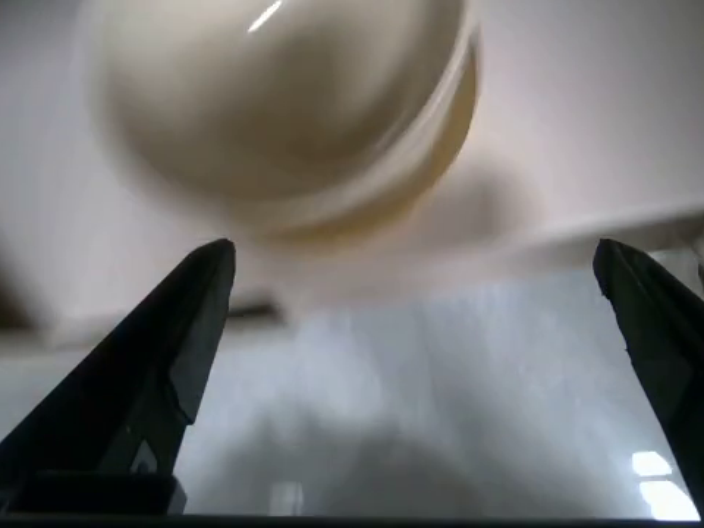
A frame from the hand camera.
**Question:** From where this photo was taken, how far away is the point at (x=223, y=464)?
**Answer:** The point at (x=223, y=464) has a depth from the camera of 69 cm.

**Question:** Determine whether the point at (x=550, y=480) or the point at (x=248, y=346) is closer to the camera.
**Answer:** The point at (x=550, y=480) and the point at (x=248, y=346) differ in depth, and the closer of them is the point at (x=550, y=480).

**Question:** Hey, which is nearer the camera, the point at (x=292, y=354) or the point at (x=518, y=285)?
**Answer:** Between the point at (x=292, y=354) and the point at (x=518, y=285), the lens is nearest to the point at (x=518, y=285).

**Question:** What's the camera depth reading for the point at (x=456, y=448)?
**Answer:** Measured from the camera, the point at (x=456, y=448) is 59 cm away.

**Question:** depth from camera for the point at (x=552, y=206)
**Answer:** The camera sees the point at (x=552, y=206) at a depth of 20 cm.

